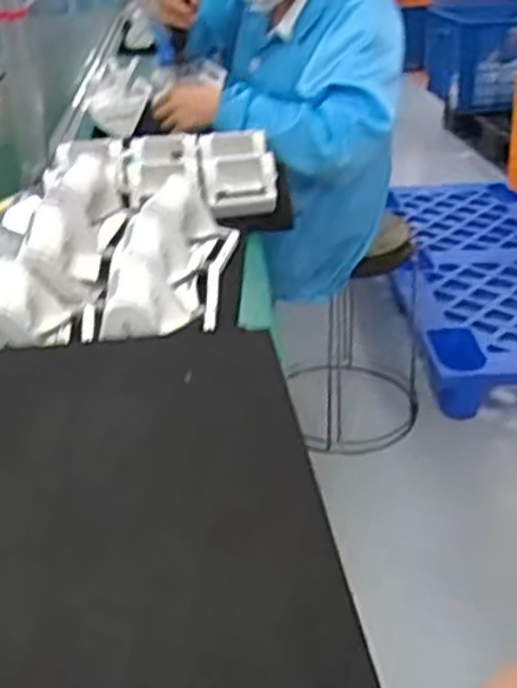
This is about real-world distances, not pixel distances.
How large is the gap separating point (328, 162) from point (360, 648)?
1017mm

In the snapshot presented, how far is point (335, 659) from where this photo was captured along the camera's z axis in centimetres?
40.6

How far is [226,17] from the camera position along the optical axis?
1.529m

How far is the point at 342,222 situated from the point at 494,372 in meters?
0.561

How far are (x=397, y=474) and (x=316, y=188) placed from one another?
694mm

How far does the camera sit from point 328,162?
52.13 inches

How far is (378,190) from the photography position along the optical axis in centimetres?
153.4

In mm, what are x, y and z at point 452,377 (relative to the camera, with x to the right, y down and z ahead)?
(440, 71, 1887)

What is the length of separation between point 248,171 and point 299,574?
68.8 centimetres

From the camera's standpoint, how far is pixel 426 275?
92.09 inches

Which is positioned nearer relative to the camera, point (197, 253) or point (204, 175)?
point (197, 253)

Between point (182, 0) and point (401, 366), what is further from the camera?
point (401, 366)

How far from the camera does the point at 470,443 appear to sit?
192.3 centimetres

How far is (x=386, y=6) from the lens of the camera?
53.59 inches

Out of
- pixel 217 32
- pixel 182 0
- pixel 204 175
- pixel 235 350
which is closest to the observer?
pixel 235 350

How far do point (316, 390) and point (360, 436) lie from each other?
17.8cm

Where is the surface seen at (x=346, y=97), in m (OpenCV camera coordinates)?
(0.146, -0.407, 1.314)

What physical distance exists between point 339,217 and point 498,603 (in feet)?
2.509

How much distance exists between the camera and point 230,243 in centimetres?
94.2

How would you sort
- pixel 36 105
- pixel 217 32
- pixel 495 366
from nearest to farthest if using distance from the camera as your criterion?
pixel 36 105 < pixel 217 32 < pixel 495 366

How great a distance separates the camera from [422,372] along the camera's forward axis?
2.092 meters

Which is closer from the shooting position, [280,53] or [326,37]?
[326,37]

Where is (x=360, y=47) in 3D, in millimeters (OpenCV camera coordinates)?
(169, -489, 1311)
